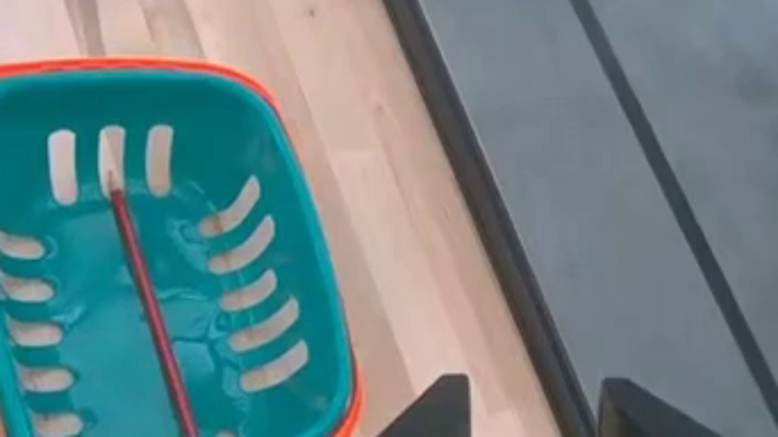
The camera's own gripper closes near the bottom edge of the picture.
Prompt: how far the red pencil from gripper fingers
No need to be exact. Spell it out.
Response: Forty-two centimetres.

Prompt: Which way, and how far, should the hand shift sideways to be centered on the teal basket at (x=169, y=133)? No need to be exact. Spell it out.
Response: Eighteen centimetres to the left.

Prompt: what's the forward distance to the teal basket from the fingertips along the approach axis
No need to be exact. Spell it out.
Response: Thirty-five centimetres.

